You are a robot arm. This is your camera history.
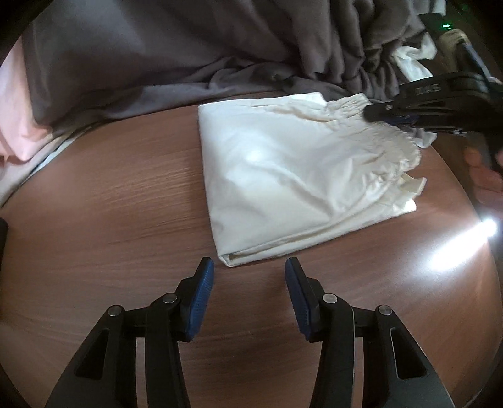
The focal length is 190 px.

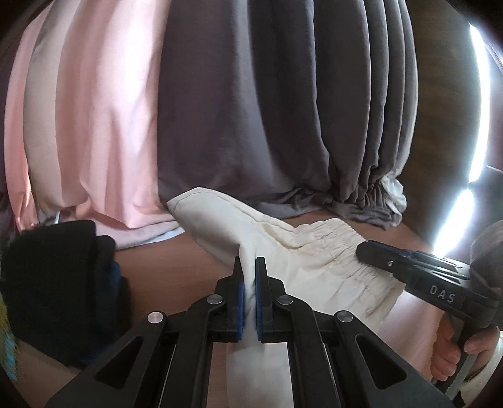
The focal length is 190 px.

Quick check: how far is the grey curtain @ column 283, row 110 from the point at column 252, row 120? Best guess: 4.1 in.
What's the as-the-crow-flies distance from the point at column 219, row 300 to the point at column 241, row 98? Estimated: 13.2 in.
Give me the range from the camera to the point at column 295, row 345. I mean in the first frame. Somewhere near 4.0 in.
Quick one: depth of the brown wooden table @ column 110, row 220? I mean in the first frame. That's 6.1 in.
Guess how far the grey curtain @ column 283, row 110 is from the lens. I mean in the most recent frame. It's about 15.7 in away.
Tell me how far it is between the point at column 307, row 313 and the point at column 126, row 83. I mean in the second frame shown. About 15.2 in apart.
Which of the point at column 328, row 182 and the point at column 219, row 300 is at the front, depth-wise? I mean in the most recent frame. The point at column 219, row 300 is nearer.
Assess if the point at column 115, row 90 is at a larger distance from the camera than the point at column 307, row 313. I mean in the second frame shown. Yes.
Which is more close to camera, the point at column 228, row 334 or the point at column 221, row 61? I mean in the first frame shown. The point at column 228, row 334.
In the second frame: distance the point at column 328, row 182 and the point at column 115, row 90 Somewhere around 22.5 in.
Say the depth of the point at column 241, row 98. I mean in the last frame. About 12.0 in.
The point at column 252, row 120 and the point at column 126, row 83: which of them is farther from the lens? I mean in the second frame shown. The more distant is the point at column 252, row 120.
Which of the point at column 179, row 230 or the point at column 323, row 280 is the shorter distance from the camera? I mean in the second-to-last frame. I'd say the point at column 323, row 280.
